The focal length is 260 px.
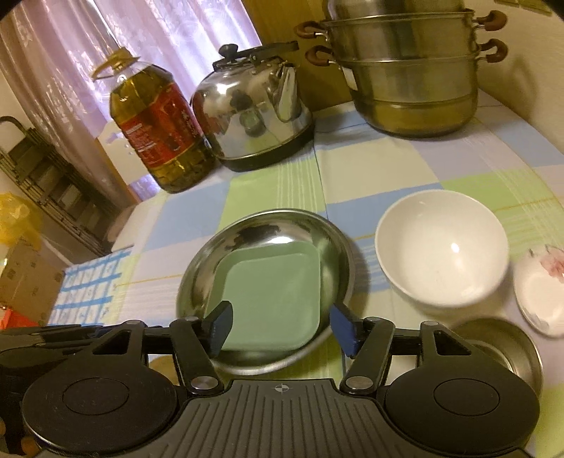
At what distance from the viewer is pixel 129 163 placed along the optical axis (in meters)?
1.298

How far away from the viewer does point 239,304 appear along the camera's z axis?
31.1 cm

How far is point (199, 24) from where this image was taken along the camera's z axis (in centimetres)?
98.9

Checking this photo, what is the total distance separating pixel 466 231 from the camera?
0.211 metres

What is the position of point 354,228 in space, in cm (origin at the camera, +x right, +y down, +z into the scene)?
(9.2, -1.9, 32.3)

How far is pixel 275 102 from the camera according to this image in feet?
1.329

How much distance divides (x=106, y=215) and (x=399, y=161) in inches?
92.34

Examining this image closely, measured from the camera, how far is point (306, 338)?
24.7 centimetres

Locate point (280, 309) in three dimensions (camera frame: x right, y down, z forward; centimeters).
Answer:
(-0.1, 7.3, 28.8)

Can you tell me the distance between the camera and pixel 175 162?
1.666 feet

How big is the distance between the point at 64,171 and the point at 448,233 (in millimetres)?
2467

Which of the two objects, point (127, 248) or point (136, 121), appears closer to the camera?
point (136, 121)

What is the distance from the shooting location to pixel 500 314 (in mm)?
183

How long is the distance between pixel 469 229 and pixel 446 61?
0.267 metres

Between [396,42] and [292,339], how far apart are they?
0.415 m

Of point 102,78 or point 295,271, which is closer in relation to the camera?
point 295,271

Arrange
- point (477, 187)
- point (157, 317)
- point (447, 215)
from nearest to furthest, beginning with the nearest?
point (447, 215) → point (477, 187) → point (157, 317)

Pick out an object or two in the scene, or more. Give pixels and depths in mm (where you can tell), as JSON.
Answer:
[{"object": "green square plate", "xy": [271, 299], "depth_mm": 300}, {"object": "small steel bowl", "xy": [508, 348]}, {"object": "round steel plate", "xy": [197, 267], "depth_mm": 338}, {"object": "flowered saucer", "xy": [539, 292]}, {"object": "white bowl", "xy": [440, 250], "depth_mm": 229}]
